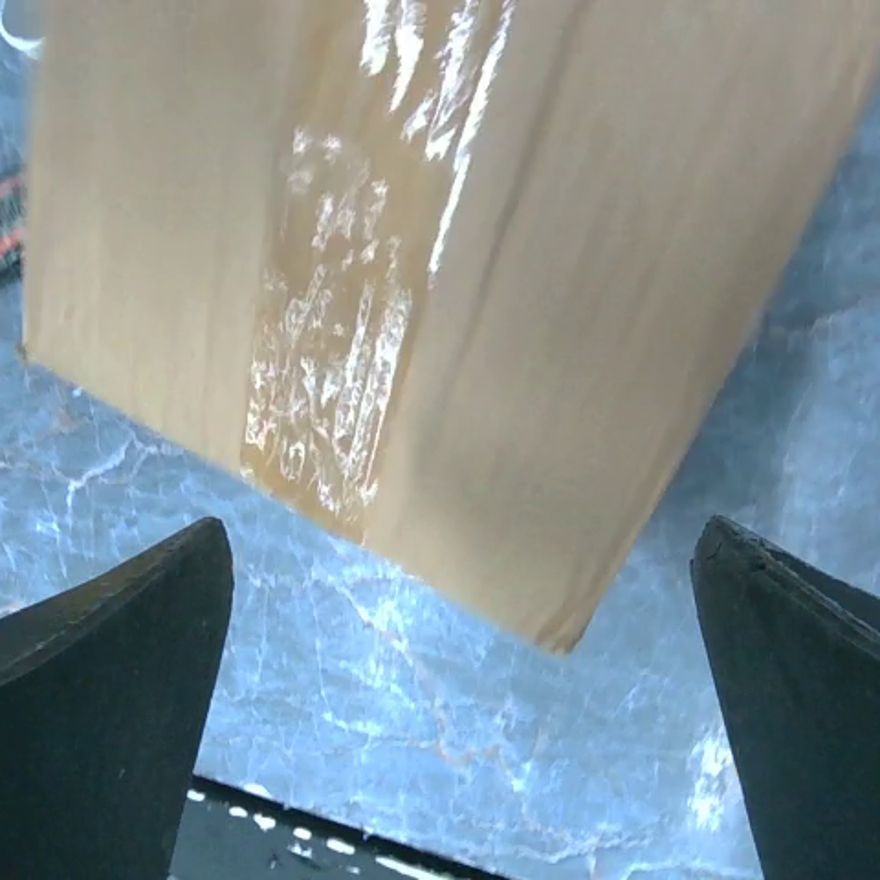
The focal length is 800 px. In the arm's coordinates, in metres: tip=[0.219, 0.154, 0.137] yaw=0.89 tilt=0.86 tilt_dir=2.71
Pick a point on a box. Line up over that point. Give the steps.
Box: pixel (418, 219)
Going straight down, the gripper lands at: (513, 501)
Offset right in the image ≈ -0.019 m
Offset up in the image ≈ 0.066 m
Image right, in the arm's axes = (cos(yaw), sin(yaw)) = (cos(0.89), sin(0.89)) = (0.629, 0.777)
Image up, in the arm's axes = (-sin(yaw), cos(yaw)) = (-0.777, 0.629)
Move = offset right · image right + offset up · image up = -0.019 · (0.629, 0.777) + 0.066 · (-0.777, 0.629) = (-0.063, 0.027) m
Goal = tip + move = (0.219, 0.154) + (-0.063, 0.027) = (0.156, 0.181) m
Distance to move = √((-0.063)² + 0.027²) = 0.069 m
Lined up before the move (within 0.02 m)? 0.069 ≥ 0.02, so no
